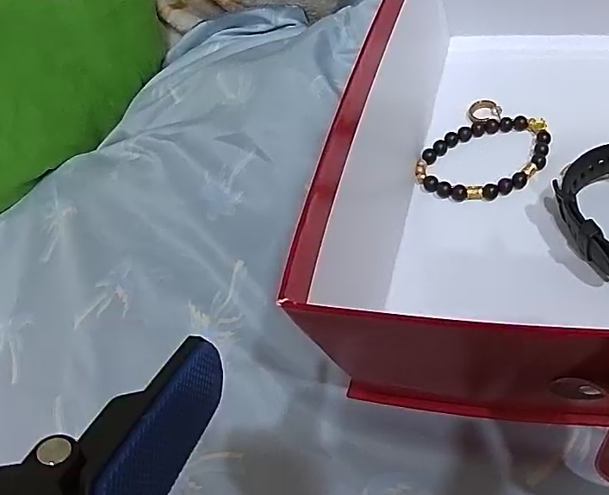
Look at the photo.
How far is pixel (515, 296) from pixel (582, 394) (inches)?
I get 2.9 inches.
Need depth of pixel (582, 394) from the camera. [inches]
6.2 inches from the camera.
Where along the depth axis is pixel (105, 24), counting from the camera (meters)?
It's 0.416 meters away.
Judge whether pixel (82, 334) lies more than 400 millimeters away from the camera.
no
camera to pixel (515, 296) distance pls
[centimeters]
Somewhere near 22.5 centimeters.
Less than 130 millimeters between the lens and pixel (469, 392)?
no
